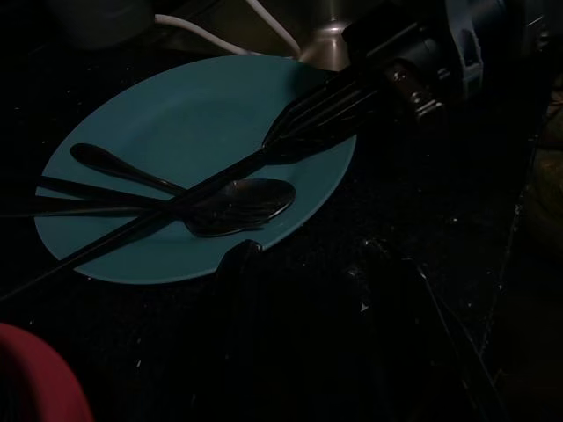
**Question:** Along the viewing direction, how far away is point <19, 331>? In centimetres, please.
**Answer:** approx. 15.9 cm

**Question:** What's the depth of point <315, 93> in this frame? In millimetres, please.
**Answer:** approx. 208 mm

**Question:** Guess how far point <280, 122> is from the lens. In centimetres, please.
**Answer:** approx. 21.5 cm

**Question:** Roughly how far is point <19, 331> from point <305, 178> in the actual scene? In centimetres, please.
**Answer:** approx. 15.8 cm

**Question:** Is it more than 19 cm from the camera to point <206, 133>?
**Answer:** yes

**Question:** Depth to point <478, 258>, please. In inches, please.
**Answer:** approx. 6.9 in

